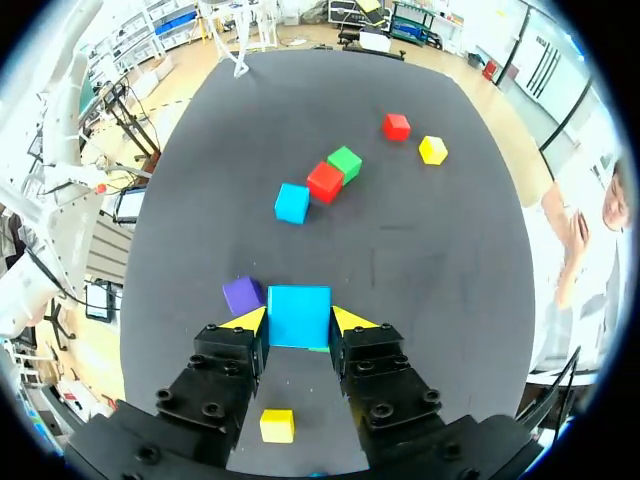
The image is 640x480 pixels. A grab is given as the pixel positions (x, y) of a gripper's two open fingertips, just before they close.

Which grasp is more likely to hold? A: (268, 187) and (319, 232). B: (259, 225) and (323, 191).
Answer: A

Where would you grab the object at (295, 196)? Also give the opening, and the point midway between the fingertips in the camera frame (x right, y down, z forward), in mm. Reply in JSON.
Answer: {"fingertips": [[272, 202], [316, 213]], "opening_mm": 52, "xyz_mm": [-14, -28, 238]}

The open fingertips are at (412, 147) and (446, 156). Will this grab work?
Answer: Yes

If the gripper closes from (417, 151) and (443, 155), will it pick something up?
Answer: Yes

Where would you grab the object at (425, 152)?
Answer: [[423, 135], [446, 174]]

